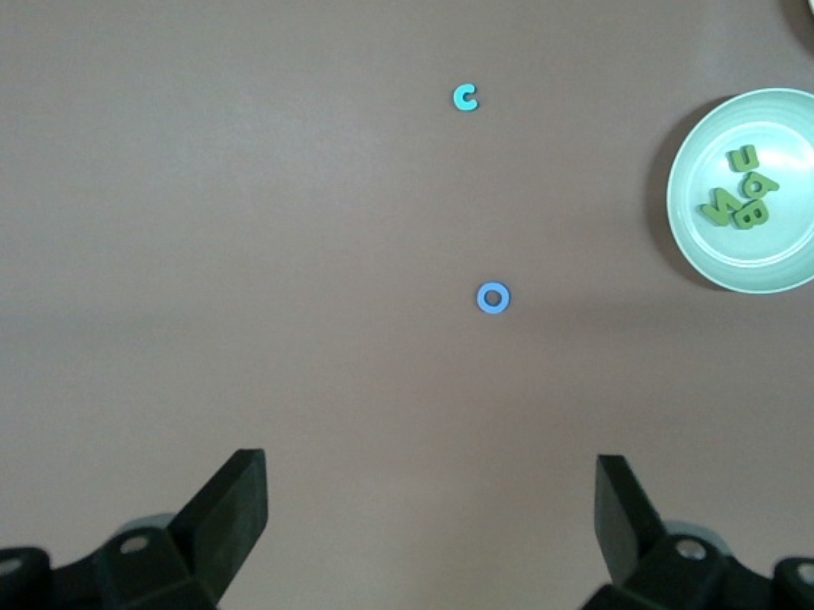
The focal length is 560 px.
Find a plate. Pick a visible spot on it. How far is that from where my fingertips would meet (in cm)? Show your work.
Where the fingertips would meet: pixel (432, 481), depth ~ 16.4 cm
Plate: pixel (791, 194), depth ~ 55.9 cm
Ahead = object depth - fingertip depth = 55.9 - 16.4 = 39.5 cm
Right of the fingertips ~ 33.6 cm
Down from the fingertips ~ -13.8 cm
Straight-line distance = sqrt(ahead**2 + right**2 + down**2) = sqrt(39.5**2 + 33.6**2 + (-13.8)**2) = 53.7 cm
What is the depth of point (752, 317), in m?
0.585
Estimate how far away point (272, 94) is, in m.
0.550
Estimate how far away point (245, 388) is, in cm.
60.0
